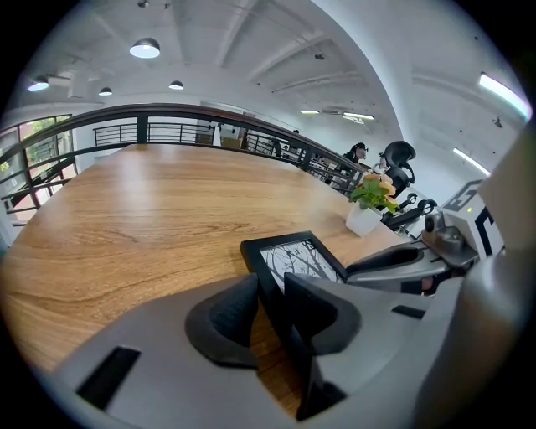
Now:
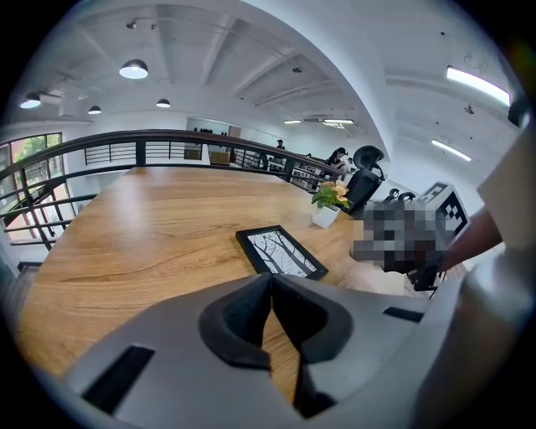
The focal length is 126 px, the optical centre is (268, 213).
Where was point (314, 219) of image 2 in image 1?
[349, 223]
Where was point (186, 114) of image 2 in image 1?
[199, 97]
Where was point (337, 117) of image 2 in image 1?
[357, 111]
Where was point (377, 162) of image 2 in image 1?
[408, 161]
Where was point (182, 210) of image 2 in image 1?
[166, 196]
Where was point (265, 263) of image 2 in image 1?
hidden
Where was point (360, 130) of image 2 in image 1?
[380, 127]
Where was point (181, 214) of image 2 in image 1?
[163, 201]
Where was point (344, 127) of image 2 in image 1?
[364, 123]
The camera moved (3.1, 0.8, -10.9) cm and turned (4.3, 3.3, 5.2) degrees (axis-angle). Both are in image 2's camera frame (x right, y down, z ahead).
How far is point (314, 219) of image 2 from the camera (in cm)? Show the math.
Same point in image 1: (349, 223)
Lens distortion: too large to triangulate
Depth ≈ 39.1 cm
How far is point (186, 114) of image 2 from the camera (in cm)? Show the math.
Same point in image 1: (199, 97)
Lens distortion: too large to triangulate
Depth ≈ 378.5 cm
